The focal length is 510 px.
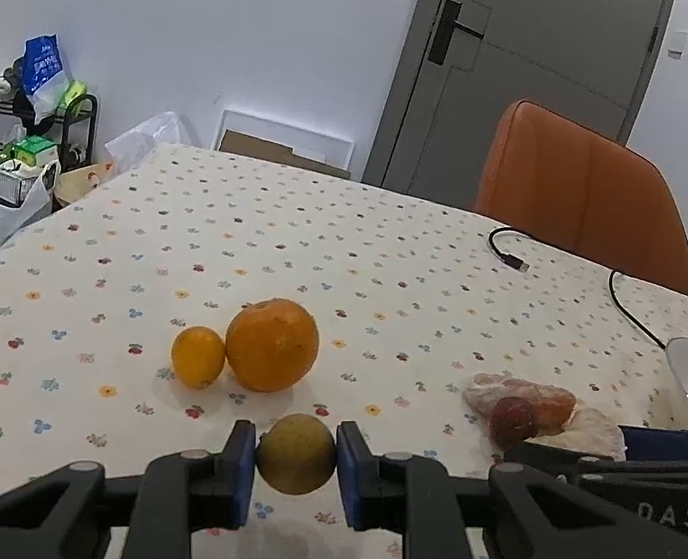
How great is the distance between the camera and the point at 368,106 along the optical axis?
1651mm

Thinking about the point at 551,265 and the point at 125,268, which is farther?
the point at 551,265

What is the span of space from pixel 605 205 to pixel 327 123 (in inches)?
44.46

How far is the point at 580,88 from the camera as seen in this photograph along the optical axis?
157.6 cm

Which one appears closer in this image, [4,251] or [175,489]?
[175,489]

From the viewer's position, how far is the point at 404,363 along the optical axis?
0.904 feet

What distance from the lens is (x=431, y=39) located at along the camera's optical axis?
5.017ft

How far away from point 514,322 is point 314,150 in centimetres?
142.1

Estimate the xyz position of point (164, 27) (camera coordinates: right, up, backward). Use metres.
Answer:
(-0.593, 0.873, -1.510)

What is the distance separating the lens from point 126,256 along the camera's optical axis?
0.282 metres

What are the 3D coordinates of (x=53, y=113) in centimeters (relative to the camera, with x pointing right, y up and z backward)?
(-96.8, 58.3, -145.9)

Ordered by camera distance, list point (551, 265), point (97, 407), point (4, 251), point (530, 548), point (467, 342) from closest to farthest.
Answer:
1. point (530, 548)
2. point (97, 407)
3. point (4, 251)
4. point (467, 342)
5. point (551, 265)

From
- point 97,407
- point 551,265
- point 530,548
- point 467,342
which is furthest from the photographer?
point 551,265

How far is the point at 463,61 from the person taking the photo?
155.9 centimetres

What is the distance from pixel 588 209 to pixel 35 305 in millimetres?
758

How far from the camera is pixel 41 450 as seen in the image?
15.2 cm

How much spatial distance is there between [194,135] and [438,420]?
5.432ft

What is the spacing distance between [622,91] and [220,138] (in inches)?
57.07

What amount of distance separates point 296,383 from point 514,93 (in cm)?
164.8

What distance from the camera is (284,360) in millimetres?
210

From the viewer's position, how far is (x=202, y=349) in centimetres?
20.3

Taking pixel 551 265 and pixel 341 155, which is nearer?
pixel 551 265

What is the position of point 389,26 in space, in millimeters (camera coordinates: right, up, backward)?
(162, 831, -1527)
